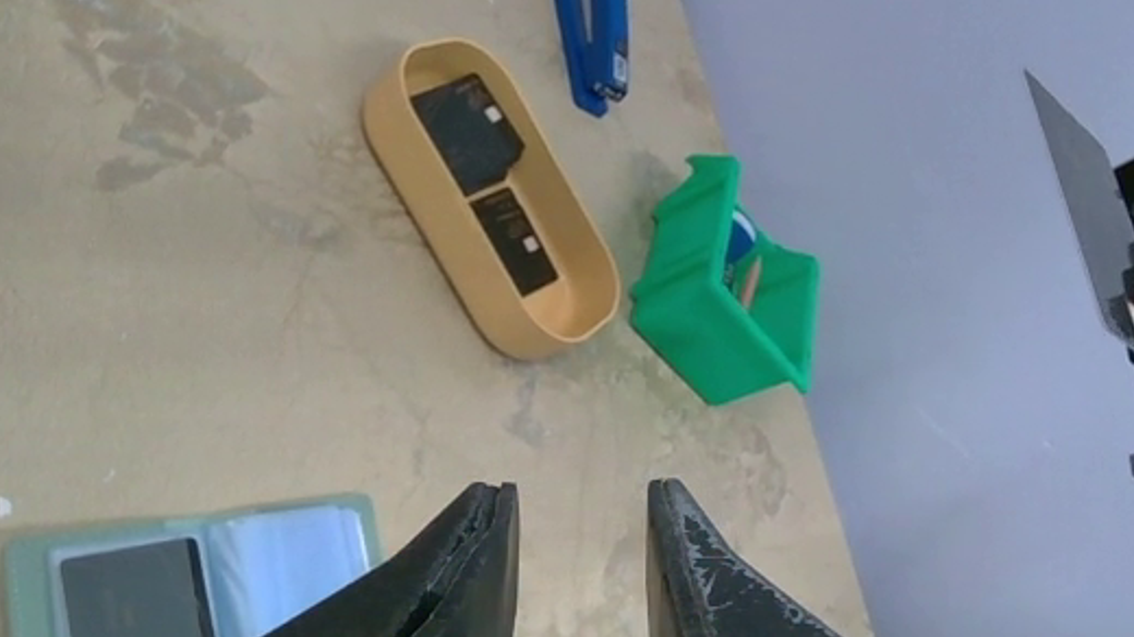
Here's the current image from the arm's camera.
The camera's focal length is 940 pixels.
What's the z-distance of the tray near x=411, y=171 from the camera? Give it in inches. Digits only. 20
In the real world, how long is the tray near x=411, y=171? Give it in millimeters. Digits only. 194
